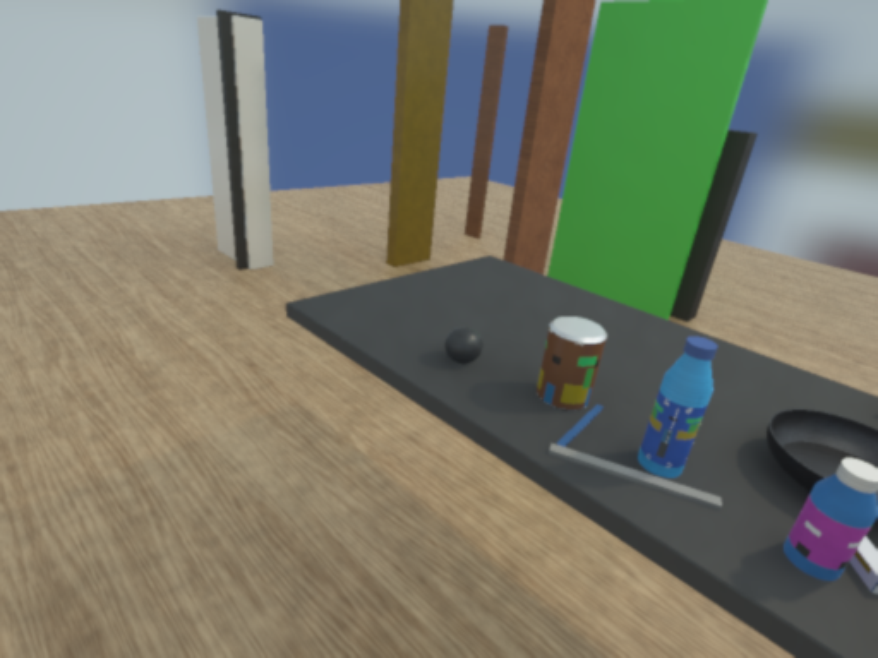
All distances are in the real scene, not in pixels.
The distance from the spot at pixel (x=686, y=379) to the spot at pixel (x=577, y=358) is 14.3 centimetres.
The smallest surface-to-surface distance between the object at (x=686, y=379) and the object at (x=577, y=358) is 9.5 centimetres.
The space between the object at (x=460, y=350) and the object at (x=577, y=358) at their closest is 9.6 centimetres.
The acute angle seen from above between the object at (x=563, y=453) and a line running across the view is 23°.
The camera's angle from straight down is 65°.
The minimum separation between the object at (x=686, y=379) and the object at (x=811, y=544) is 11.4 centimetres.
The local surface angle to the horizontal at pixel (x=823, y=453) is 1°.
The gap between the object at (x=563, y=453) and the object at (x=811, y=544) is 6.1 centimetres.
